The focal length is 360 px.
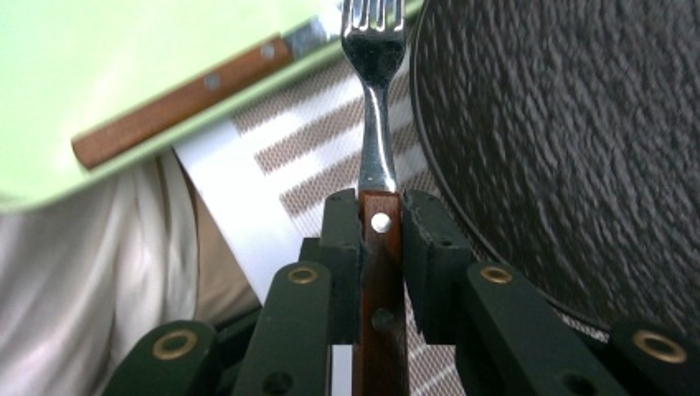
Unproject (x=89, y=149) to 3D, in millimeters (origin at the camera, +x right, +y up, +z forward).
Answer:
(-102, 19, 140)

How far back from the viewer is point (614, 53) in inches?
6.87

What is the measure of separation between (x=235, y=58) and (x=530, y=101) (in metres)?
0.133

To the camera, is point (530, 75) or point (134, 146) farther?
point (530, 75)

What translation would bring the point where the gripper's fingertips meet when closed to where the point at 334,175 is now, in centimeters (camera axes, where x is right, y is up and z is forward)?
(-1.6, 1.6, 4.7)

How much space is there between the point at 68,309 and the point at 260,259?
138 mm

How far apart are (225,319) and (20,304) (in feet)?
0.377

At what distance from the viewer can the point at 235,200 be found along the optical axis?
15.4 centimetres

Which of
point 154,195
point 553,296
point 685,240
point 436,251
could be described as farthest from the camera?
point 154,195

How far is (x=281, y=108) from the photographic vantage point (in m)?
0.164

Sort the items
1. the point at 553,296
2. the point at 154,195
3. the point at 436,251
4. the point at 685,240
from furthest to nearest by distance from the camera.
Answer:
1. the point at 154,195
2. the point at 685,240
3. the point at 553,296
4. the point at 436,251

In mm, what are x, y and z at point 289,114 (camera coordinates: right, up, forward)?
(-27, 38, 164)

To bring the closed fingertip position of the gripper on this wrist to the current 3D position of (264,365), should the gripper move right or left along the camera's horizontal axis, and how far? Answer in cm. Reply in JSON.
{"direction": "left", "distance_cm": 2.0}

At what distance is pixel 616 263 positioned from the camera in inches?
5.71

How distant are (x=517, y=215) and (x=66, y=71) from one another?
20.5cm

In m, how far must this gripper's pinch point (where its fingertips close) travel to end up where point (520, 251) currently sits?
0.063

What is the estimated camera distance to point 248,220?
0.500ft

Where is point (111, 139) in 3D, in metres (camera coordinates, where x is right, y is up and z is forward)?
(-0.094, 0.023, 0.141)

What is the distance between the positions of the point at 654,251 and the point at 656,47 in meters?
0.103

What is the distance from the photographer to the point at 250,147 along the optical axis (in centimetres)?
15.9

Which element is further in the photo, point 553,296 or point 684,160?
point 684,160

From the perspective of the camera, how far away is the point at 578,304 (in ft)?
0.433

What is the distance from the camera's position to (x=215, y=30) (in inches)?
6.65

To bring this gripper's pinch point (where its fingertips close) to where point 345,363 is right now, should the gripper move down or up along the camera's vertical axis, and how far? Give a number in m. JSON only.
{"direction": "down", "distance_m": 0.059}

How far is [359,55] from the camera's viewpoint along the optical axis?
0.111 m

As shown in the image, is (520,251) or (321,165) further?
(321,165)

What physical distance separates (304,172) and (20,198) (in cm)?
11.6
